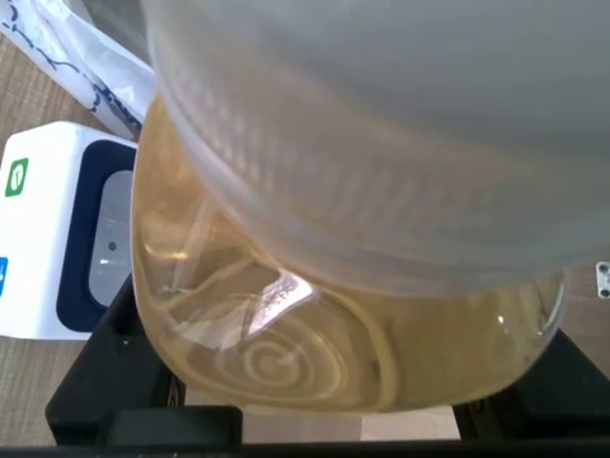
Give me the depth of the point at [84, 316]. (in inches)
approximately 6.9 inches

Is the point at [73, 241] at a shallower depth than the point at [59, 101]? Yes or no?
yes

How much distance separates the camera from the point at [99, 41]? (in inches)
approximately 7.1 inches

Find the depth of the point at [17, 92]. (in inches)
approximately 8.0 inches

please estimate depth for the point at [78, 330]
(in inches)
approximately 6.8 inches

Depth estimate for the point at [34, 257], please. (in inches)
approximately 6.5 inches

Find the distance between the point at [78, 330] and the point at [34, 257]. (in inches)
approximately 1.4 inches

